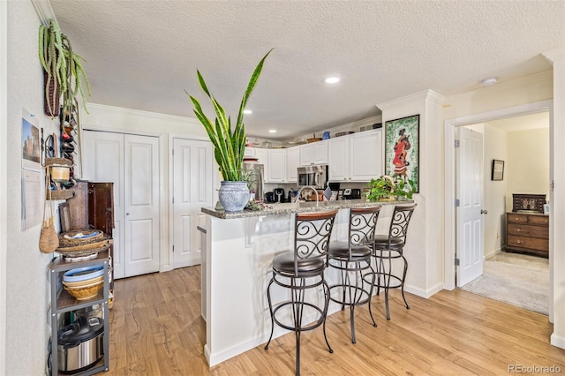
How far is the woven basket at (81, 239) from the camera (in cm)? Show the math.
Opposite edges: (59, 240), (104, 235)
Real span: about 31.4 cm
Span in the image = sqrt((104 - 59)^2 + (240 - 235)^2) = 45 px
Focal length: about 260 px
Depth = focal length * real span / span in the image = 260 * 31.4 / 45 = 181.4 cm
